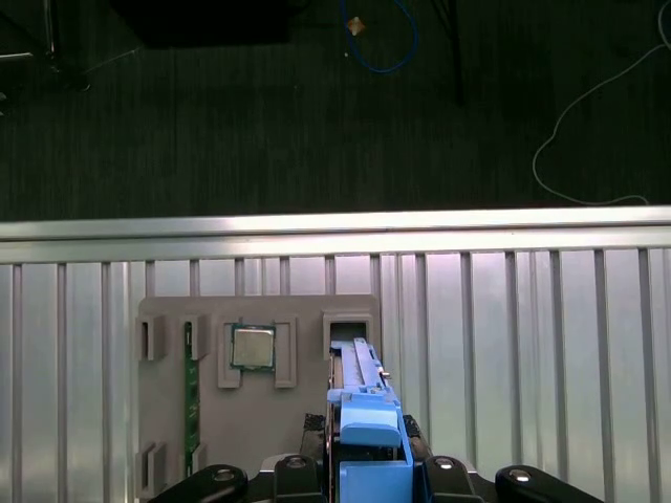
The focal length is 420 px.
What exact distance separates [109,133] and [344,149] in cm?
67.9

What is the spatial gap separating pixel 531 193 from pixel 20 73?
4.995 ft

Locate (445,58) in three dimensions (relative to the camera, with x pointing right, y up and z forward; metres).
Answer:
(0.321, 0.581, 1.208)

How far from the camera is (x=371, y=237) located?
36.5 cm

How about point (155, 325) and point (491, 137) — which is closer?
point (155, 325)

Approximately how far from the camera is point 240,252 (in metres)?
0.36

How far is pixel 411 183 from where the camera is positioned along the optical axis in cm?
119.3

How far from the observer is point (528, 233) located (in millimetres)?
364

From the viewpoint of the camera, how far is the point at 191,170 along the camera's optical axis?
46.62 inches

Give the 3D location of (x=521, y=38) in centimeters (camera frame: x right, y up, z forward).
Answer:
(55.2, 64.8, 121.9)

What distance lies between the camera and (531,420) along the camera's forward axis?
0.36 m

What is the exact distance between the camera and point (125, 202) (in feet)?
3.88

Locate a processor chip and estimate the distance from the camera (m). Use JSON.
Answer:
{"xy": [253, 347], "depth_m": 0.340}

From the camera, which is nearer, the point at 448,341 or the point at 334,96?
the point at 448,341

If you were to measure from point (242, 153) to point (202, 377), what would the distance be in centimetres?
93.9

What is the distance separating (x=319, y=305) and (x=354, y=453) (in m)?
0.23

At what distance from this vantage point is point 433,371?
0.36 metres

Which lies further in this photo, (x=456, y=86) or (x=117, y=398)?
(x=456, y=86)
